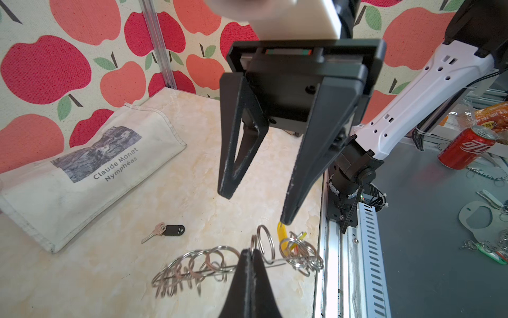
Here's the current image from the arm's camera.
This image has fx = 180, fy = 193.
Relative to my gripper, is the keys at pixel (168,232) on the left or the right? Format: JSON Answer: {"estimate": "left"}
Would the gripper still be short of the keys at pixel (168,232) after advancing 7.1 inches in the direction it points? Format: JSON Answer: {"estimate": true}
